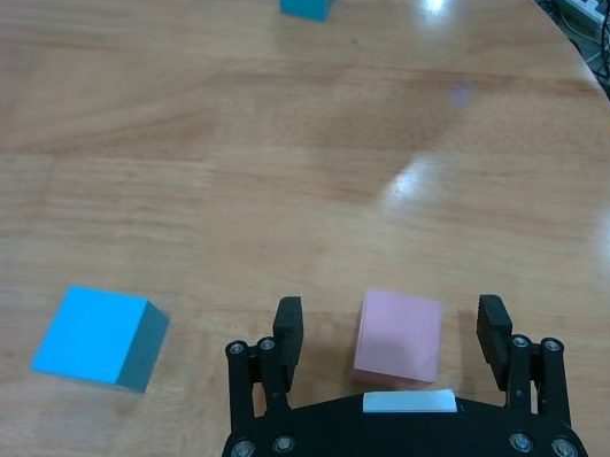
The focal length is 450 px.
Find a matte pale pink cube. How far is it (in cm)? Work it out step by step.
Position in the image: (399, 337)
Edges: (393, 383), (403, 294)
Span in pixels = sqrt((403 - 393)^2 + (383 - 294)^2) = 90 px
Real span ≈ 3.2 cm
Depth = focal length * real span / span in pixels = 450 * 3.2 / 90 = 16.0 cm
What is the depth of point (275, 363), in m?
0.14
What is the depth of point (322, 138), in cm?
24.6
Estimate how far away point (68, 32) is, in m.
0.27
